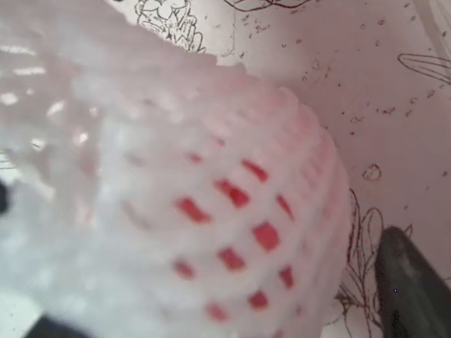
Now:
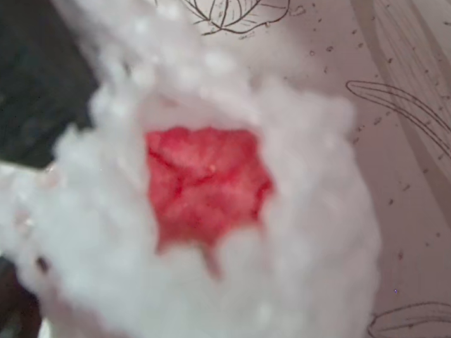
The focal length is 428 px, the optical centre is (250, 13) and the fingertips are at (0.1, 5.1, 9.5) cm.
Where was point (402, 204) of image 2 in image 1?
out of view
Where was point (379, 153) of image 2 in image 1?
[431, 125]
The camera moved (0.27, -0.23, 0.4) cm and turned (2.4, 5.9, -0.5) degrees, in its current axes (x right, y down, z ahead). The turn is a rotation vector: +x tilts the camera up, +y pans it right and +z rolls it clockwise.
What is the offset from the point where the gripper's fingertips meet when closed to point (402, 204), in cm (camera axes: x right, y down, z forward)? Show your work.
Match in image 1: out of view, so can't triangulate
Depth ≈ 15.3 cm
Right of the camera ≈ 5.4 cm
Down from the camera ≈ 6.4 cm
Offset = (right, down, depth) − fingertips = (5.4, 6.4, 15.3) − (0.1, 5.1, 9.5) = (5.3, 1.3, 5.8) cm
Would the fingertips close on that exact spot? no
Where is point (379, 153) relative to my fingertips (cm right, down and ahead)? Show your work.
Match in image 1: (431, 125)
Lens distortion: small, but non-square pixels can throw off triangulation
Depth ≈ 16.0 cm
Right of the camera ≈ 4.8 cm
Down from the camera ≈ 4.9 cm
Offset = (right, down, depth) − fingertips = (4.8, 4.9, 16.0) − (0.1, 5.1, 9.5) = (4.7, -0.2, 6.5) cm
Would the fingertips close on that exact spot? no
